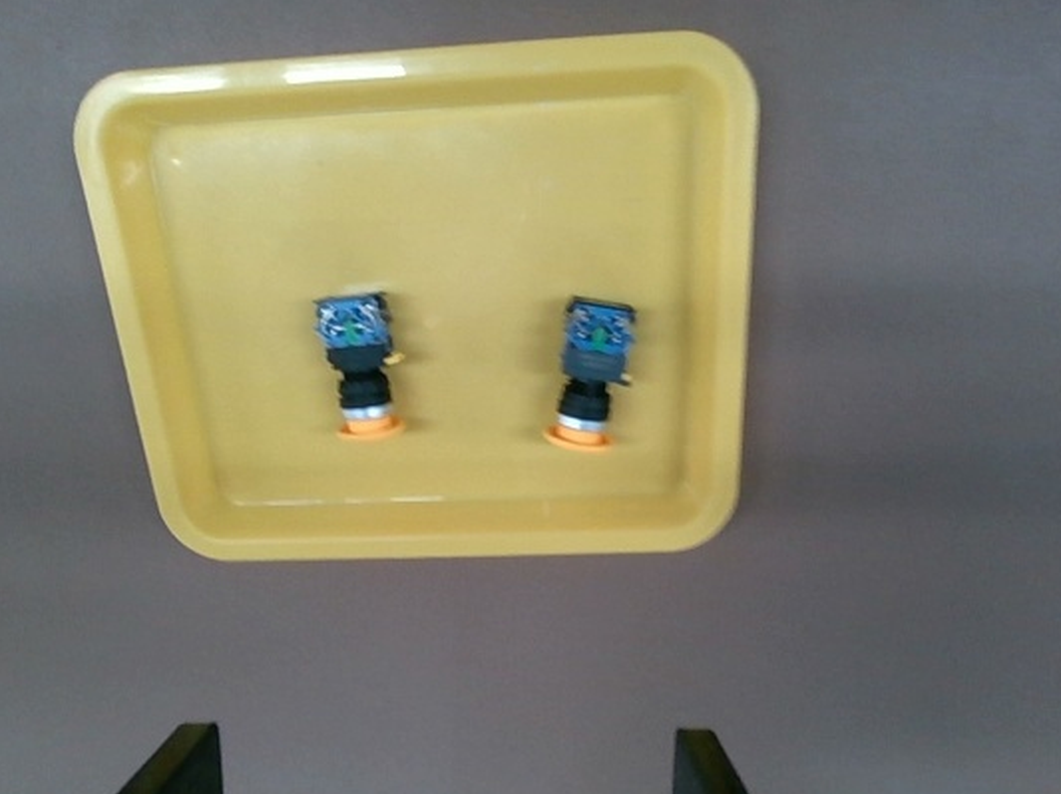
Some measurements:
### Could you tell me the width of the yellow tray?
33.4 centimetres

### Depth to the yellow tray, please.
39.4 centimetres

